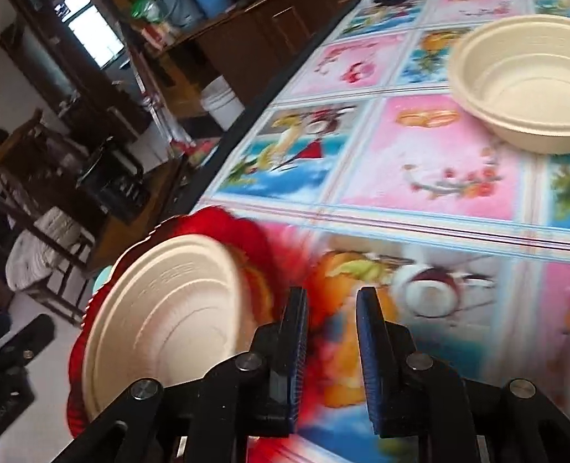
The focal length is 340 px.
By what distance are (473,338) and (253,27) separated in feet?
4.935

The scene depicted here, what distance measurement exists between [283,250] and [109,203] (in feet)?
3.133

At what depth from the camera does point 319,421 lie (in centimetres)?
15.5

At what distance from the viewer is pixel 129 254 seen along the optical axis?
10.21 inches

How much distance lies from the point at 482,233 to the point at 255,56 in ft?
5.020

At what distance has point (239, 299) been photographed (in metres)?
0.162

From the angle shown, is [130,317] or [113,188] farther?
[113,188]

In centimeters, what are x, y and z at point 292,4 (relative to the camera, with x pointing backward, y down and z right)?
(-122.9, -96.9, 0.3)

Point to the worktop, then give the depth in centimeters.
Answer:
(445, 187), 19.9 centimeters

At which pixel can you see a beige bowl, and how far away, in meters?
[544, 88], 0.191 meters

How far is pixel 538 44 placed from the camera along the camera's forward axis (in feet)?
0.604

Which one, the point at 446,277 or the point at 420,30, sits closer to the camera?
the point at 446,277

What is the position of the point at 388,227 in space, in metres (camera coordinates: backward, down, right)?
(-0.205, -0.003, 0.064)

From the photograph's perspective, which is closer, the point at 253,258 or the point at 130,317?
the point at 253,258

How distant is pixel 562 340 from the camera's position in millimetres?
112

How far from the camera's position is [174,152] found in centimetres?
233.6

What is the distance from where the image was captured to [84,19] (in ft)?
11.377

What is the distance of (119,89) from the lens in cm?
319.7

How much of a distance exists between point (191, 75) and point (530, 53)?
2072mm
